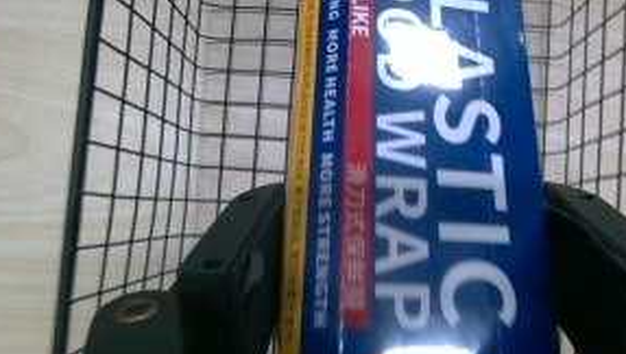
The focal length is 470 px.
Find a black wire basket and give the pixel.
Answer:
(175,90)

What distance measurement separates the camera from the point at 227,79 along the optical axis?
193 millimetres

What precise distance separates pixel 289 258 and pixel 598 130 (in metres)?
0.162

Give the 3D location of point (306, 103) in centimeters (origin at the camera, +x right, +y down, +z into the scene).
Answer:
(-0.1, -1.3, 8.3)

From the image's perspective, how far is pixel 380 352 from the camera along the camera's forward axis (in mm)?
66

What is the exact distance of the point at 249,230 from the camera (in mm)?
77

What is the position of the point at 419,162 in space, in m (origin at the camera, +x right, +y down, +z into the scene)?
(0.018, -0.002, 0.077)

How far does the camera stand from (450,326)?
68mm

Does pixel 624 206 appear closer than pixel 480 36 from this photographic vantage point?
No

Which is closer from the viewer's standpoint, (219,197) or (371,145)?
(371,145)

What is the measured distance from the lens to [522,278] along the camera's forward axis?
0.233ft

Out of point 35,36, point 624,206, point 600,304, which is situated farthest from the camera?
point 35,36

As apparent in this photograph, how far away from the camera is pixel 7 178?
196 millimetres

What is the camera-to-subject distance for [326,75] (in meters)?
0.083

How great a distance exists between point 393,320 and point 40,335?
17.3 cm

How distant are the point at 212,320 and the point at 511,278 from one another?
46mm

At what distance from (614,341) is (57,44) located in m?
0.212

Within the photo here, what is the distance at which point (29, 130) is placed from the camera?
0.197 m
